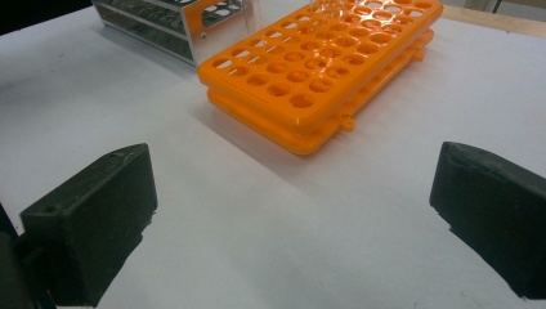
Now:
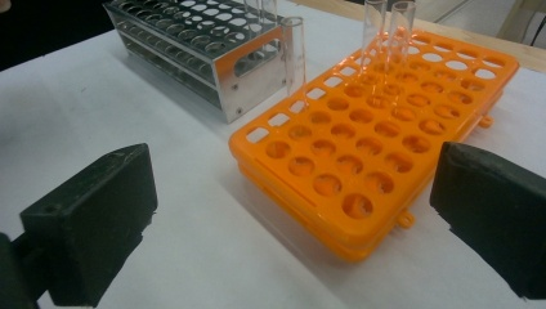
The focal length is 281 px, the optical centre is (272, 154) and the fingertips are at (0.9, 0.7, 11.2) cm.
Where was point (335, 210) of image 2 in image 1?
[284, 104]
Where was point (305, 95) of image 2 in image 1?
[264, 35]
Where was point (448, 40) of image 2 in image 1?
out of view
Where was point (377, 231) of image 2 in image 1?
[319, 118]
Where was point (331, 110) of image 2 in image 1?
[285, 44]
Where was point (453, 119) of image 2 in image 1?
[385, 43]
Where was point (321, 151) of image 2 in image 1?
[275, 70]
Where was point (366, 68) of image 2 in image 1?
[317, 15]
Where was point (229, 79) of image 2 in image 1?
[198, 28]
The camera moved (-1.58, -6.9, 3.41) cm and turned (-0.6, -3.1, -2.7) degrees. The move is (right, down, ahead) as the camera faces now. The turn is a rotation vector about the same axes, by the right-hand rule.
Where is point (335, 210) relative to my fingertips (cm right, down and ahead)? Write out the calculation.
Same point in image 1: (284, 104)
Lens distortion: small
Without the rotation = (284, 104) rotated by (0.6, 3.1, 2.7) degrees = (302, 102)
Parallax in y = 102 - 210 = -108 px
Pixels from centre = 102 - 154 = -52 px
Depth = (focal length * move down - pixels from centre * move ahead) / parallax = (281 * (-6.9) - (-52) * 3.41) / (-108) = (-1938.9 - (-177.32)) / (-108) = -1761.58 / (-108) = 16.3 cm
Right of the camera = (x - centre x) * depth / focal length = (335 - 272) * 16.3 / 281 = 3.7 cm
Down from the camera = (y - centre y) * depth / focal length = (210 - 154) * 16.3 / 281 = 3.2 cm
Offset = (right, down, depth) - fingertips = (3.7, 3.2, 16.3) - (0.9, 0.7, 11.2) = (2.8, 2.5, 5.1) cm
Would closing now pinch that exact spot? no
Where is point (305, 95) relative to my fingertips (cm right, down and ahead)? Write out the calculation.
Same point in image 1: (264, 35)
Lens distortion: small
Without the rotation = (264, 35) rotated by (0.6, 3.1, 2.7) degrees = (285, 32)
Parallax in y = 32 - 95 = -63 px
Pixels from centre = 32 - 154 = -122 px
Depth = (focal length * move down - pixels from centre * move ahead) / parallax = (281 * (-6.9) - (-122) * 3.41) / (-63) = (-1938.9 - (-416.02)) / (-63) = -1522.88 / (-63) = 24.2 cm
Right of the camera = (x - centre x) * depth / focal length = (305 - 272) * 24.2 / 281 = 2.8 cm
Down from the camera = (y - centre y) * depth / focal length = (95 - 154) * 24.2 / 281 = -5.1 cm
Offset = (right, down, depth) - fingertips = (2.8, -5.1, 24.2) - (0.9, 0.7, 11.2) = (1.9, -5.8, 13.0) cm
Would closing now pinch that exact spot? no
